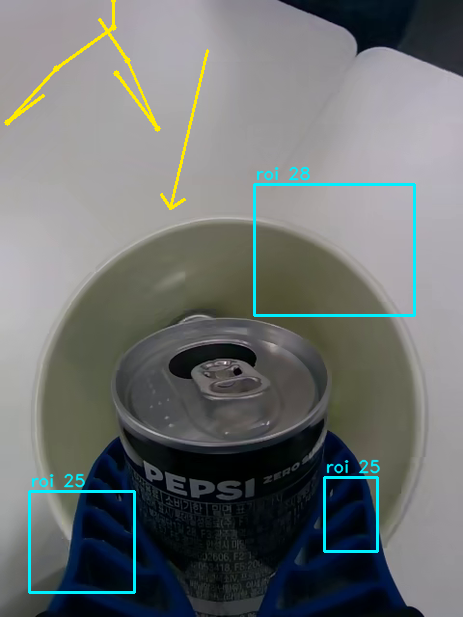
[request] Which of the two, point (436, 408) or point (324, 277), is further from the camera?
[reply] point (436, 408)
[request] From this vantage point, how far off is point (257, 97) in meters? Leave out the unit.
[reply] 0.502
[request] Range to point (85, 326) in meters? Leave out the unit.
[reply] 0.233
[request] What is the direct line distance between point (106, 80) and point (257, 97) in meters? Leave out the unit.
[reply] 0.211
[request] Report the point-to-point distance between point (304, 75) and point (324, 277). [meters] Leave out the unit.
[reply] 0.408
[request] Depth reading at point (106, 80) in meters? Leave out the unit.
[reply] 0.518
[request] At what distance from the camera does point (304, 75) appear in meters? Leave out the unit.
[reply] 0.507
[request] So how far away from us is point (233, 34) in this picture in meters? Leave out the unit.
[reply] 0.526
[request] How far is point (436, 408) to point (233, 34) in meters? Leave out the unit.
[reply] 0.551
